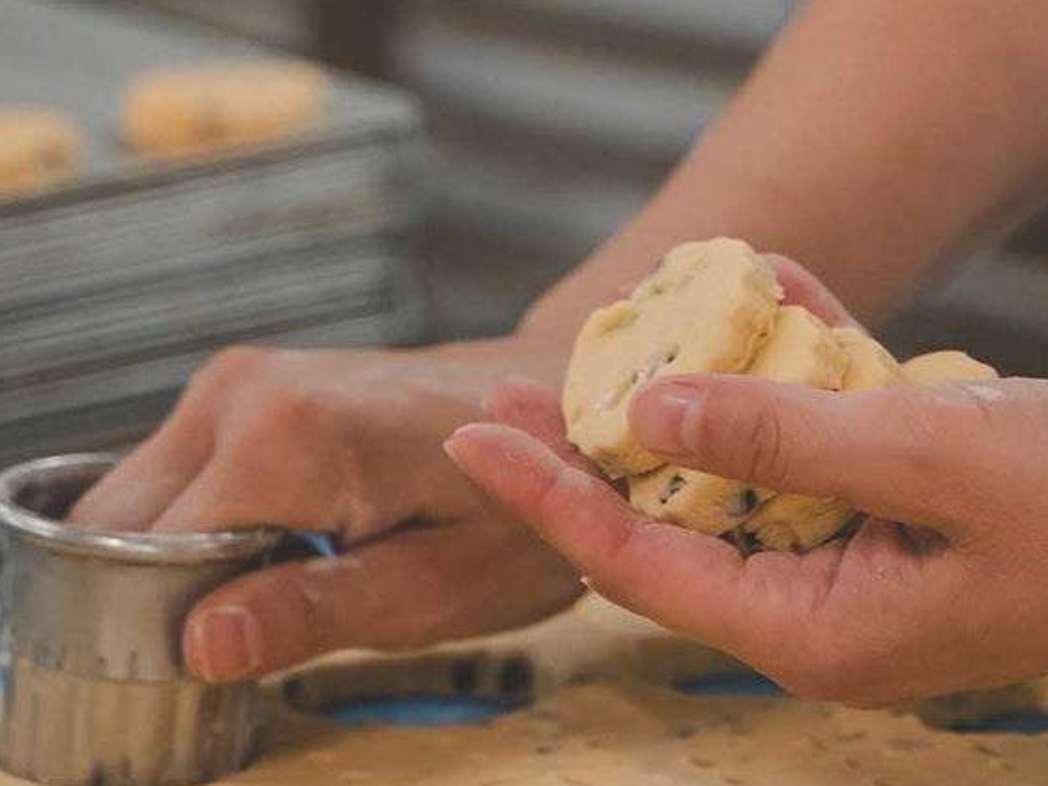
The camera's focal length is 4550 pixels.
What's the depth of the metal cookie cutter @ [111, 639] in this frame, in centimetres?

102.7 cm

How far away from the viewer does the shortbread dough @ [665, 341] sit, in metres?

0.960 m

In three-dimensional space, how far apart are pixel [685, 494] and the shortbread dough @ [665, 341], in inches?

1.3 in

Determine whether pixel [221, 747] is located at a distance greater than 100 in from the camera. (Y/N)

N

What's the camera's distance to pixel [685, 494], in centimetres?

95.5 cm

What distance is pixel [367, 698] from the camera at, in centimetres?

111.8 cm

